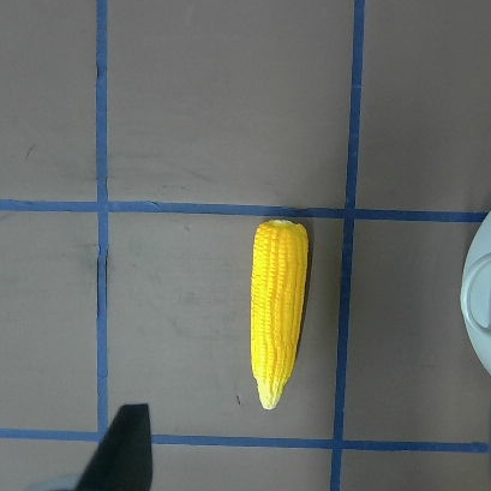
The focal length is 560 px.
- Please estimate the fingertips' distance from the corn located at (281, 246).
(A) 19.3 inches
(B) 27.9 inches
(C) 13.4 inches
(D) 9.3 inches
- (C)
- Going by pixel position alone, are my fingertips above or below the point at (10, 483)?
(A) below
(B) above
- (B)
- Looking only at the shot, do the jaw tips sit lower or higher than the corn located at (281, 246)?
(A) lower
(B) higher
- (A)
